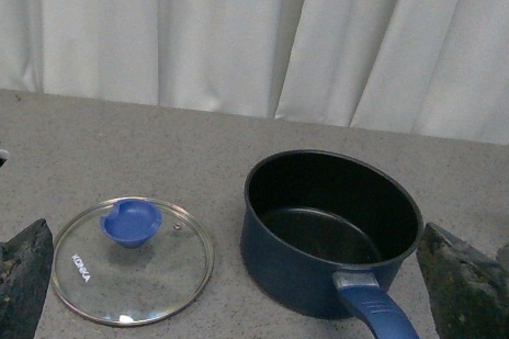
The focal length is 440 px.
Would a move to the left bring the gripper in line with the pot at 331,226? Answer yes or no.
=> no
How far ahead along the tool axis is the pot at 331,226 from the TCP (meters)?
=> 0.321
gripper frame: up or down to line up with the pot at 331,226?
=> down
